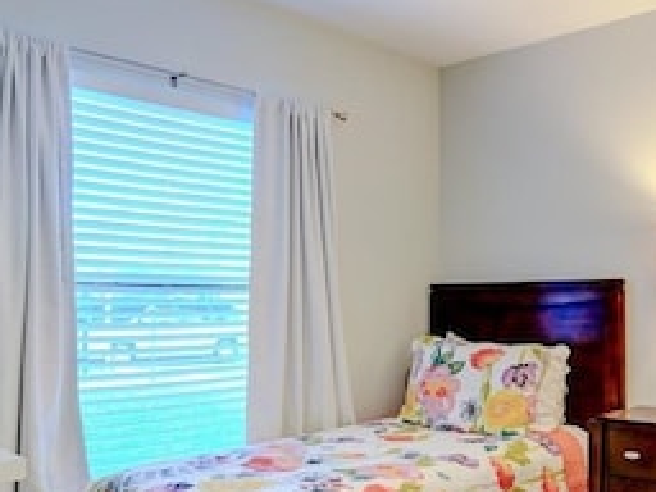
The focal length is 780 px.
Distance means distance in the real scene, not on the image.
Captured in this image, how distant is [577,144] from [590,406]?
49.2 inches

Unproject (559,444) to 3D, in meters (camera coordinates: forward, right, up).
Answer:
(3.13, 0.98, -0.84)

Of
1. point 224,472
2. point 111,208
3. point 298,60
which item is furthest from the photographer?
point 298,60

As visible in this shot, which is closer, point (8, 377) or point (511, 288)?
point (8, 377)

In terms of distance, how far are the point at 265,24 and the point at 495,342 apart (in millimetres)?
1833

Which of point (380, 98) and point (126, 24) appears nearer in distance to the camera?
point (126, 24)

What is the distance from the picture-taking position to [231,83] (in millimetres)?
3481

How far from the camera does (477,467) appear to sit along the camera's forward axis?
2.74 m

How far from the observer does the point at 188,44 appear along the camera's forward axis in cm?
336

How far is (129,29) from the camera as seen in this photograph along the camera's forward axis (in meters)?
3.20

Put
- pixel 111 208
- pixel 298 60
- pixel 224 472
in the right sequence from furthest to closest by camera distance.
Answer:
1. pixel 298 60
2. pixel 111 208
3. pixel 224 472

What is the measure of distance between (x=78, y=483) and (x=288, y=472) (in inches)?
30.4

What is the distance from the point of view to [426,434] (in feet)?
10.6

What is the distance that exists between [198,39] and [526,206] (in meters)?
1.69

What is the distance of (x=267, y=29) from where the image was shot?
3620mm

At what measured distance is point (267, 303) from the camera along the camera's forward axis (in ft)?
11.3

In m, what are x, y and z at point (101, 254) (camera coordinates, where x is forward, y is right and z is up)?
(3.11, -0.82, -0.04)

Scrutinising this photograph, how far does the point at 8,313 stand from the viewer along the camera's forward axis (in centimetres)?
274

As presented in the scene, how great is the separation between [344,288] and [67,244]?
134 centimetres

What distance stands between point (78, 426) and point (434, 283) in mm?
2014

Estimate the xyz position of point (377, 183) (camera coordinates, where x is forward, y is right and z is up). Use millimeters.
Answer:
(4009, 274, 314)

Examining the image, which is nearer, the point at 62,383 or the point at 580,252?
the point at 62,383

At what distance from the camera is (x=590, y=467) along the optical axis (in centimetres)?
298
